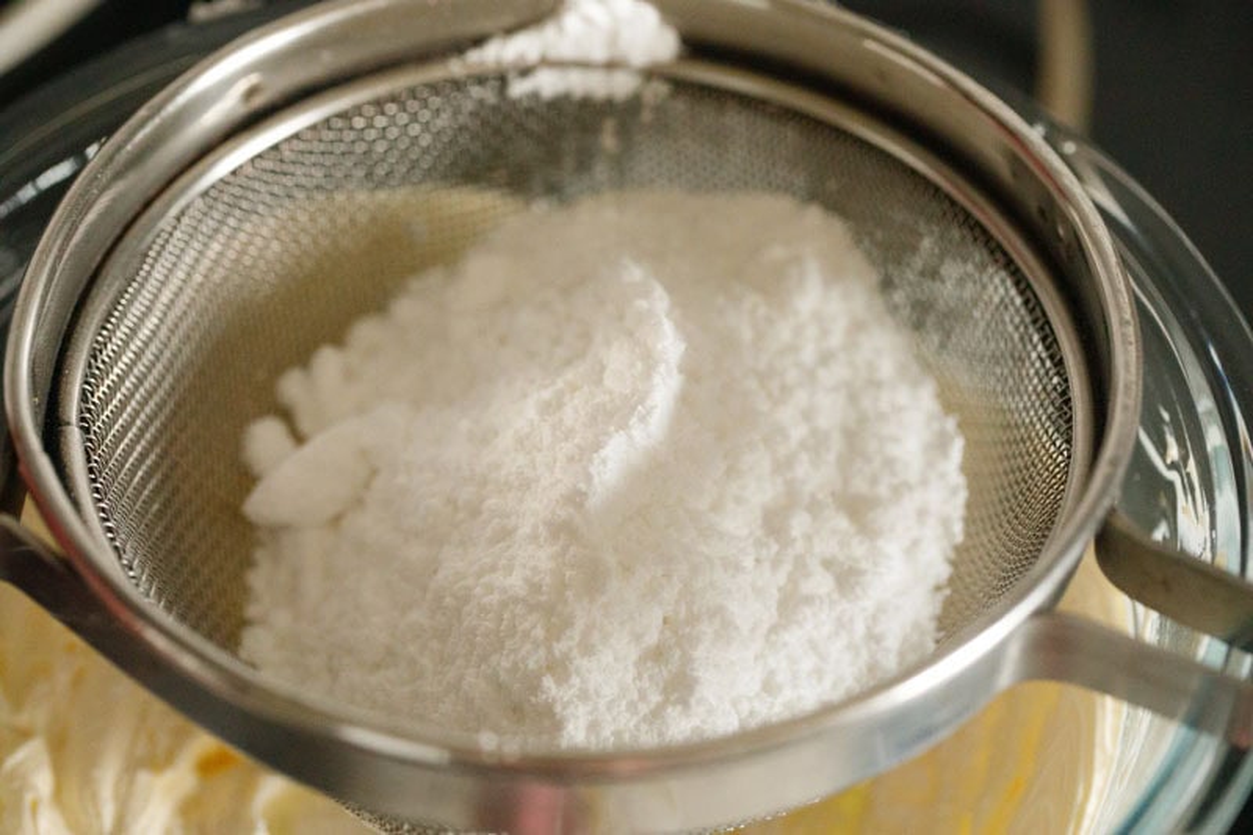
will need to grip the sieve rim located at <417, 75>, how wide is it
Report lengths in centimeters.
Just about 16.1 cm.
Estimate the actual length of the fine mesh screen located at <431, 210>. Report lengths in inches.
6.4 in end to end.
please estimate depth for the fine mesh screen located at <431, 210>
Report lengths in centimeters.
The depth is 36.9 cm.
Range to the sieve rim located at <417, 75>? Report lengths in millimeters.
About 351 mm.
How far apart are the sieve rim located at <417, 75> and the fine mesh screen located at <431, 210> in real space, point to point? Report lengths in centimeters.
That's roughly 2.8 cm.
